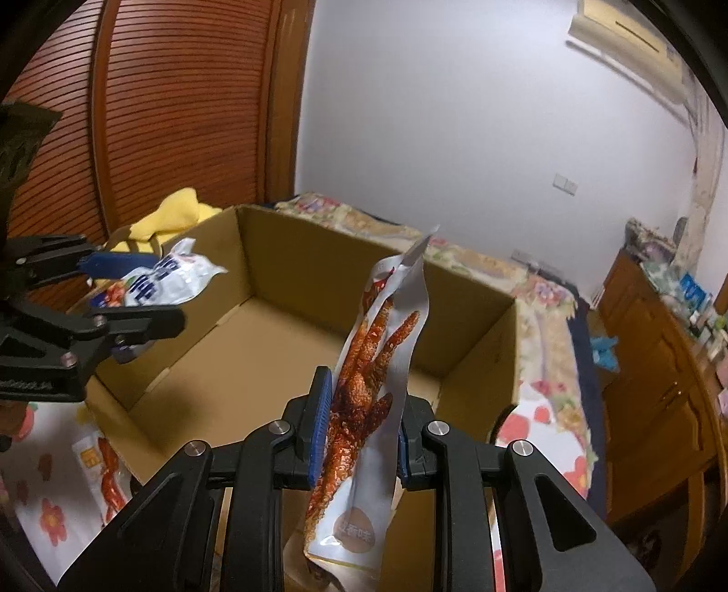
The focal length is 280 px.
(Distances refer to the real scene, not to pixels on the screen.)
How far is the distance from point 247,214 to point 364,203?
6.193 feet

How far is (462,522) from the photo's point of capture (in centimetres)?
4.2

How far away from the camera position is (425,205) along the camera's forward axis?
1.847 m

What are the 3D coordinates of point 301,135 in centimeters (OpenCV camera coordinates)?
(-44.6, -132.0, 192.3)

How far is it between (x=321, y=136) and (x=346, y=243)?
203.8 centimetres

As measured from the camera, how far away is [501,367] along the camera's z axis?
168mm

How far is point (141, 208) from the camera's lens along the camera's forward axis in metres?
0.639

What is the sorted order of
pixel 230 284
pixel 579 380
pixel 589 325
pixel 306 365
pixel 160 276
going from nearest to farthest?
pixel 160 276
pixel 306 365
pixel 230 284
pixel 579 380
pixel 589 325

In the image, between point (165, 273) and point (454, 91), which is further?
point (454, 91)

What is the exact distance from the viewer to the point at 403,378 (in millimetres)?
90

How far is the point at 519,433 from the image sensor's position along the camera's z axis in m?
0.235

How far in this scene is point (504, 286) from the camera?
99.0cm

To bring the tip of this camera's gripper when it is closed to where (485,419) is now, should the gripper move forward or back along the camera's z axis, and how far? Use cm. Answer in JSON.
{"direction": "forward", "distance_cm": 2.0}

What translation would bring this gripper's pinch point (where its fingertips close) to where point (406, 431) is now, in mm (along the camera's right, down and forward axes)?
(14, 3, -51)

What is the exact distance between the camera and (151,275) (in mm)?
128

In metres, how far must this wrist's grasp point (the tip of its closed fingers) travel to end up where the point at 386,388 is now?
0.038

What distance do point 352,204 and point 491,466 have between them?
2183 mm

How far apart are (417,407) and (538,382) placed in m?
0.741

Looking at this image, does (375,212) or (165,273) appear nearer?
(165,273)

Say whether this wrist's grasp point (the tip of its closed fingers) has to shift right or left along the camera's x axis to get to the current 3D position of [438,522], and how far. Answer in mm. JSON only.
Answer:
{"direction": "right", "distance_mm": 17}

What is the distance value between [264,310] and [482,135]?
1.734m

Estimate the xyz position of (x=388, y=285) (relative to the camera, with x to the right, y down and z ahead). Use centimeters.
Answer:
(1.3, -0.7, 12.0)

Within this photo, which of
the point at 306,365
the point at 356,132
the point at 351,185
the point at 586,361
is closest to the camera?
the point at 306,365

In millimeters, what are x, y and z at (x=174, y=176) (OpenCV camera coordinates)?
(-598, -409, 706)

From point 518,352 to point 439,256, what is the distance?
967mm

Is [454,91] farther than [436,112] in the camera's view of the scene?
No

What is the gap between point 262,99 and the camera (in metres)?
0.863
